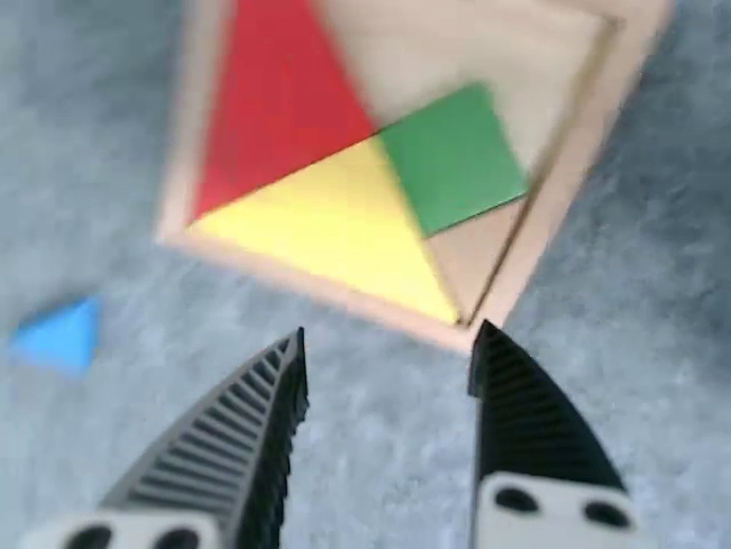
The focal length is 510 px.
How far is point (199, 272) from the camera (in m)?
0.19
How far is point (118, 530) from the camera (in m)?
0.07
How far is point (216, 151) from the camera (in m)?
0.16
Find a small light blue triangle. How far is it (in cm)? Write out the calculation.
Position in the image: (57, 334)
Opposite edges: (26, 319), (98, 340)
Apparent size = sqrt((98 - 26)^2 + (340 - 319)^2) = 75 px
Real size ≈ 3.0 cm
Depth = focal length * real size / apparent size = 510 * 3.0 / 75 = 20.4 cm
